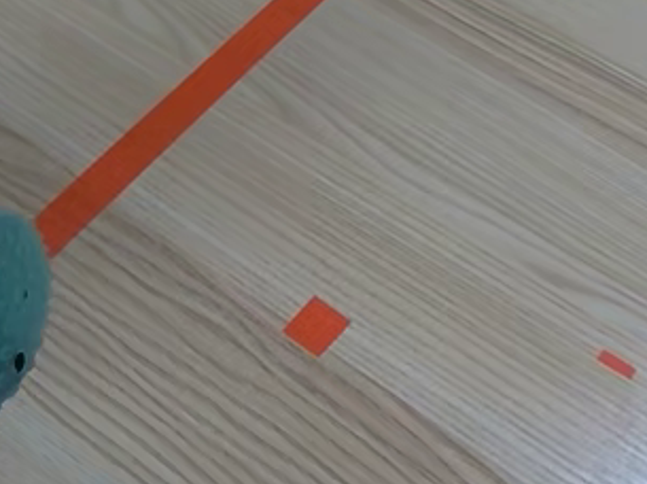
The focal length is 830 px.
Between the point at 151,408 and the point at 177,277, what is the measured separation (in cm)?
5.4

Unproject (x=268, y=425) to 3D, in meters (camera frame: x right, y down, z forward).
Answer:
(-0.020, 0.068, 0.319)

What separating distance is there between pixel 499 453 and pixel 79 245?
0.189 meters

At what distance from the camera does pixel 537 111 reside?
376 mm

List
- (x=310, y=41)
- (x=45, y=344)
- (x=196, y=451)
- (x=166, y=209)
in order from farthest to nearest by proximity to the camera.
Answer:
(x=310, y=41), (x=166, y=209), (x=45, y=344), (x=196, y=451)

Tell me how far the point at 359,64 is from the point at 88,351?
174 mm

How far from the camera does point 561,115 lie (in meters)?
0.374

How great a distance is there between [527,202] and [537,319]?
55 mm

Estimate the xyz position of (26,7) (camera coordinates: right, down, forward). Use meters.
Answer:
(-0.139, -0.112, 0.418)

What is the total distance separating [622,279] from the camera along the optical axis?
1.101 ft

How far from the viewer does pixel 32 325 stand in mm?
113

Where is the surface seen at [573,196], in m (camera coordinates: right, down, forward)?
(0.110, -0.020, 0.355)

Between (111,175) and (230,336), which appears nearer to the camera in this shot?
(230,336)

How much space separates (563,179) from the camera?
0.359 meters

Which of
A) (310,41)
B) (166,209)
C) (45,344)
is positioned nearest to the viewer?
(45,344)

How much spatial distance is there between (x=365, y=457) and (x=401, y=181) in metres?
0.120

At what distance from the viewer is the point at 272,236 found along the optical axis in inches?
13.96

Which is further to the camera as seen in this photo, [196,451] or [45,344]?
[45,344]

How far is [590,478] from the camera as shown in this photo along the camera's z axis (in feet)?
0.987

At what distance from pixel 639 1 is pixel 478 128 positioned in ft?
0.392

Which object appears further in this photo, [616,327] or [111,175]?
[111,175]

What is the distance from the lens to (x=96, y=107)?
1.278ft

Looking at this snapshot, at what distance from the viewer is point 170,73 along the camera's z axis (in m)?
0.397
